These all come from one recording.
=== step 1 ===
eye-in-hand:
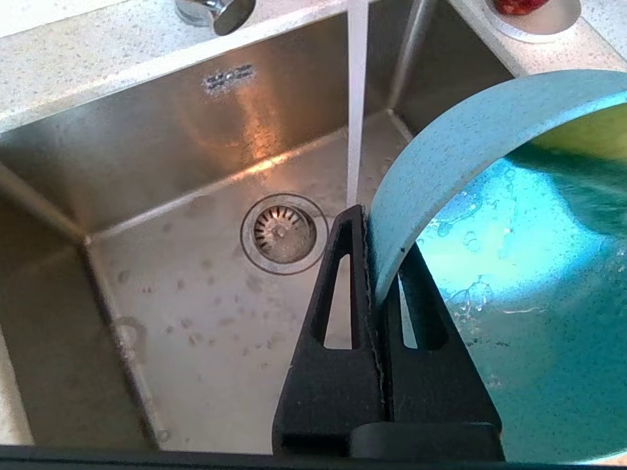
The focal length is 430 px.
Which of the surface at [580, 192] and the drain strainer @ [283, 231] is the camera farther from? It would be the drain strainer @ [283, 231].
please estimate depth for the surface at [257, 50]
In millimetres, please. 435 millimetres or so.
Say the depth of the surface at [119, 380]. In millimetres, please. 442 millimetres or so.
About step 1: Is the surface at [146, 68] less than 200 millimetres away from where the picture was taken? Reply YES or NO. NO
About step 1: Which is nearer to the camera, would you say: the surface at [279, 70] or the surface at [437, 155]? The closer one is the surface at [437, 155].
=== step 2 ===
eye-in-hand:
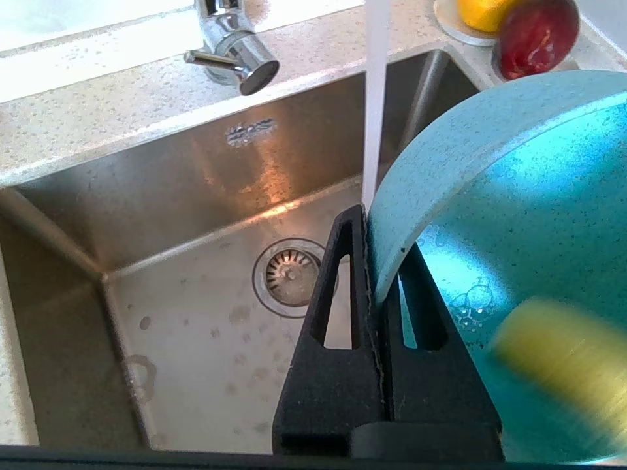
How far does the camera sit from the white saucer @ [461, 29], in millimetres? Roughly 532 millimetres.
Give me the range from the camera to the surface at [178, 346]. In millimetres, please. I'd estimate 540 millimetres.
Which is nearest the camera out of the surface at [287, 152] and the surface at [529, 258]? That's the surface at [529, 258].
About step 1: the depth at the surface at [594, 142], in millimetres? Roughly 129 millimetres.
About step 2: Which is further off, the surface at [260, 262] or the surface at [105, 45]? The surface at [260, 262] is deeper.
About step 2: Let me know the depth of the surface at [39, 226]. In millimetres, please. Maybe 422 millimetres.
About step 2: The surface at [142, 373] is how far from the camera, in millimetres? About 520 millimetres.
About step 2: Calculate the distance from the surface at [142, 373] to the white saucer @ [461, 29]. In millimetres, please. Around 583 millimetres.
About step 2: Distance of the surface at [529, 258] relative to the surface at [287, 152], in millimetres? 390 millimetres or so.
